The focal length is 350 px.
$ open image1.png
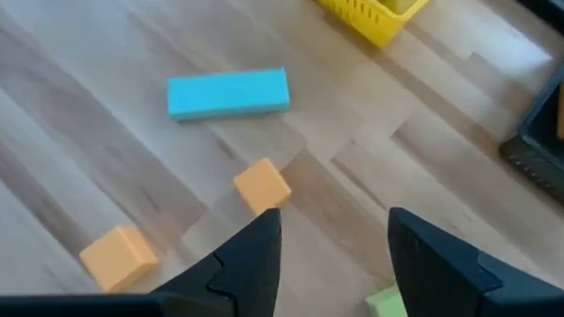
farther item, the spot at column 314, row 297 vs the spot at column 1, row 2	the spot at column 1, row 2
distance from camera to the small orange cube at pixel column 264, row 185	0.232 m
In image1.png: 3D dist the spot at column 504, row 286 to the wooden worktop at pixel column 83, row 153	0.284 m
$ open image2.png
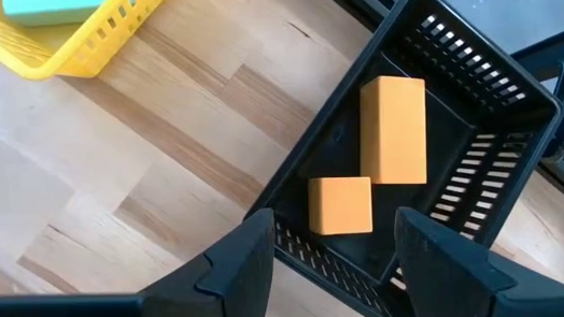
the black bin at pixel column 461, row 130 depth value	0.230 m
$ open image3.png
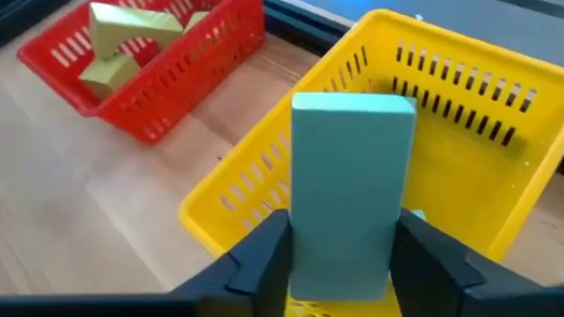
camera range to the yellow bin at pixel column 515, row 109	0.163 m
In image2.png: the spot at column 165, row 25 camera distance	0.209 m
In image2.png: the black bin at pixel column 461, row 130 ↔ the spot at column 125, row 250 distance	0.223 m
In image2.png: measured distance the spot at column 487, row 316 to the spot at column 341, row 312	0.171 m
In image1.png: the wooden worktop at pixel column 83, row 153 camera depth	0.270 m
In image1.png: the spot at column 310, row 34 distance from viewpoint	0.296 m
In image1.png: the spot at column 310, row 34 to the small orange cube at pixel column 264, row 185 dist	0.143 m
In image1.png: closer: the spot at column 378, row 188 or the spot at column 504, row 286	the spot at column 504, row 286
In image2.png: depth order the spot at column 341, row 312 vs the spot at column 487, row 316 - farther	the spot at column 341, row 312
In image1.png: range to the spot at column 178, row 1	0.303 m
